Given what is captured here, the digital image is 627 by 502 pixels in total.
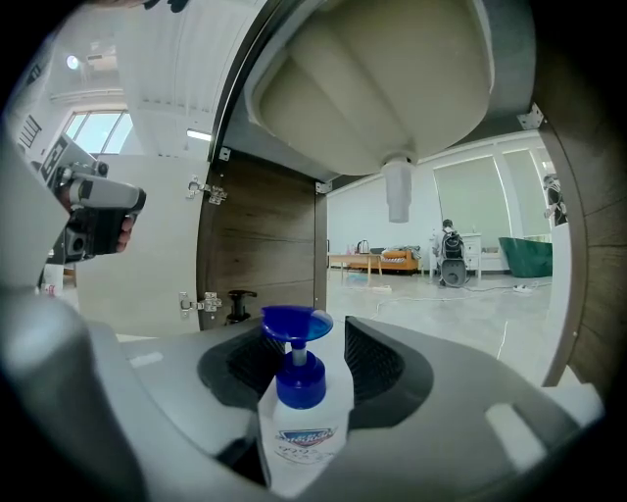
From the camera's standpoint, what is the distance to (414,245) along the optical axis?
320.6cm

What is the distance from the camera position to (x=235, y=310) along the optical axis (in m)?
0.237

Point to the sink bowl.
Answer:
[383, 78]

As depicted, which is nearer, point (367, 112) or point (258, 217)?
point (367, 112)

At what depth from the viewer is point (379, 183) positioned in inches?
156.42

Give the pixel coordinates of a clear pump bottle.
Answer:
[300,398]

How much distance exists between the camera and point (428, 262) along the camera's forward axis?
291.3 cm

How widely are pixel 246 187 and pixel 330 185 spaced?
341 millimetres

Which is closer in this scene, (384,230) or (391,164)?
(391,164)

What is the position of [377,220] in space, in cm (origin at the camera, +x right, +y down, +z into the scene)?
(184.8, -76.0, 403.0)

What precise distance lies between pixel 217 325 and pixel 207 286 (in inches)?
4.34

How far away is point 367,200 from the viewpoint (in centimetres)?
427.5

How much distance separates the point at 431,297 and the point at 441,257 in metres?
0.949

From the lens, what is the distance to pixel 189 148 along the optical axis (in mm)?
2614

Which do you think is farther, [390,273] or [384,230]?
[384,230]

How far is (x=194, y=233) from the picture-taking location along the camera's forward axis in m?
0.300

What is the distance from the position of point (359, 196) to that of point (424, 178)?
2.000 metres

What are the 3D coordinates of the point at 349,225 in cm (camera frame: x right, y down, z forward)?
(118.1, -70.9, 476.8)

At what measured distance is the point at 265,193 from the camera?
456 millimetres
